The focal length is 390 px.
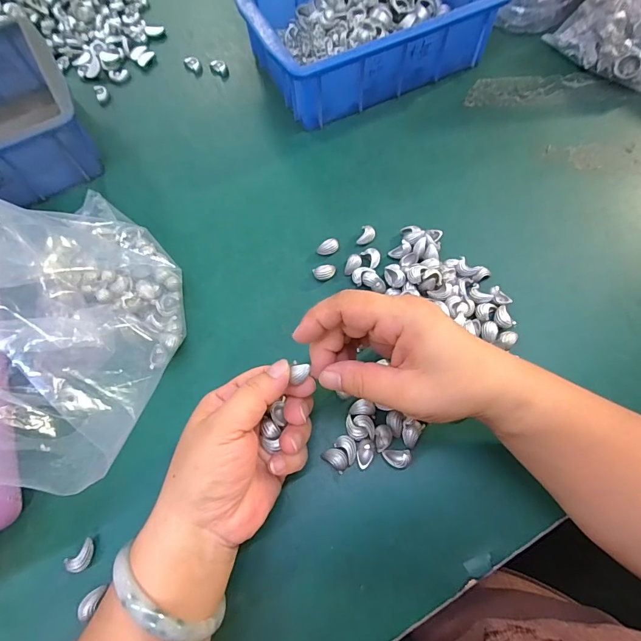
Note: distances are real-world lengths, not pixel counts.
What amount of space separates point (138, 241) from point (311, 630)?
0.33 meters

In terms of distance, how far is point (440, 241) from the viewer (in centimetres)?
35.0

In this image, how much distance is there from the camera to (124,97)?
0.45m

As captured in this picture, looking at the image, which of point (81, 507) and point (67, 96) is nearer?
point (81, 507)

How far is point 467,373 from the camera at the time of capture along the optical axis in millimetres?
207

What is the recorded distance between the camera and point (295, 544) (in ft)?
0.86

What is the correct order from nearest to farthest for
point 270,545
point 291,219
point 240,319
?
1. point 270,545
2. point 240,319
3. point 291,219

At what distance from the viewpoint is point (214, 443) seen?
0.21 m

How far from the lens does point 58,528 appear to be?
10.76 inches

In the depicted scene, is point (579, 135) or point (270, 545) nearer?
point (270, 545)

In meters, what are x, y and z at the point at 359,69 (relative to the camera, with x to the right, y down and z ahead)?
(0.038, -0.240, 0.372)

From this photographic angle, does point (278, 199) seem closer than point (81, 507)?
No

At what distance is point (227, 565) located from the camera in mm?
222

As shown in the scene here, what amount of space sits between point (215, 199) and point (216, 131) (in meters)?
0.10

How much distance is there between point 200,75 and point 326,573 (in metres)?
0.52

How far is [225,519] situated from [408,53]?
1.421ft

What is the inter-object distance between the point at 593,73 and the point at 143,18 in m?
0.54

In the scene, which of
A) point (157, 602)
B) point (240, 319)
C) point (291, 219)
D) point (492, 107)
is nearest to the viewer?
point (157, 602)

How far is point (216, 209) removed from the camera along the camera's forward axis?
0.38 meters

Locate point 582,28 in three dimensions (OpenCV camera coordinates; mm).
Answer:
(281, -313, 418)

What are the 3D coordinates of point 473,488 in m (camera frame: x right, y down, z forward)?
(0.106, 0.117, 0.271)

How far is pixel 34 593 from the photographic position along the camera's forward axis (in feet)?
0.85

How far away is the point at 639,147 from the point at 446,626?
0.45 m
